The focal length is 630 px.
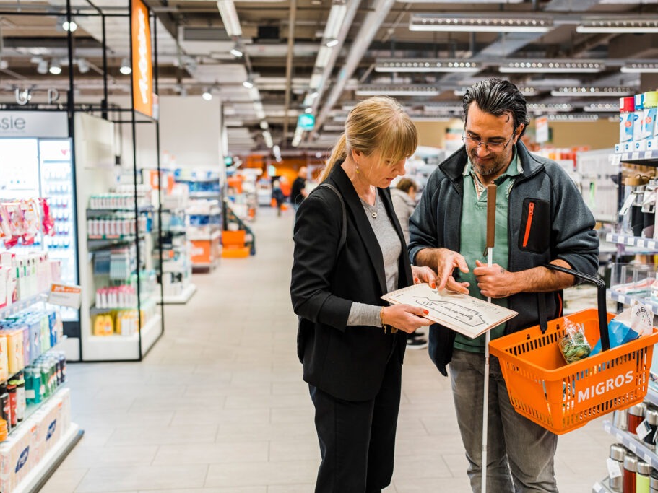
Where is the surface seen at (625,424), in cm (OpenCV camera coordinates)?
(147, 89, 312)

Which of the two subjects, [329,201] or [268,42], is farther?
[268,42]

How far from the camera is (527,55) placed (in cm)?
1440

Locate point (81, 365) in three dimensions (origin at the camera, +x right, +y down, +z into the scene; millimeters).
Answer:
(-2386, 1148, 6100)

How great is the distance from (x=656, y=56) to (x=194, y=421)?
12.1 metres

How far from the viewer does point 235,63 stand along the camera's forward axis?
13.6m

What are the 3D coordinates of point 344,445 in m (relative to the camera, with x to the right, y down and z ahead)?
(0.05, 0.65, 2.05)

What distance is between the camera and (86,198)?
19.5 ft

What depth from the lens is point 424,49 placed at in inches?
576

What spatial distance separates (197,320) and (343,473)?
6.25 metres

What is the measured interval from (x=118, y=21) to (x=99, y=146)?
11.2 ft

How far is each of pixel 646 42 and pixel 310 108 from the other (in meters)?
9.35

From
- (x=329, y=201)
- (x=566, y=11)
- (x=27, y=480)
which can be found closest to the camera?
(x=329, y=201)

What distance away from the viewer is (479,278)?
82.1 inches

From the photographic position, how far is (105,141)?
6517 millimetres

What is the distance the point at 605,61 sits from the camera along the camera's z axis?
39.5 ft

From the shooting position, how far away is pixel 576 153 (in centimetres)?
837

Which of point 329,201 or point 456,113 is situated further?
point 456,113

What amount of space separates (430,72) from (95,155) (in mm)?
12439

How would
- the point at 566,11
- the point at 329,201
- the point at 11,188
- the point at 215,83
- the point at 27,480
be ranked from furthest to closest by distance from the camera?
1. the point at 215,83
2. the point at 566,11
3. the point at 11,188
4. the point at 27,480
5. the point at 329,201

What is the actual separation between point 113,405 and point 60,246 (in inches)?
72.6

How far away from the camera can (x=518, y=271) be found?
2.13 m
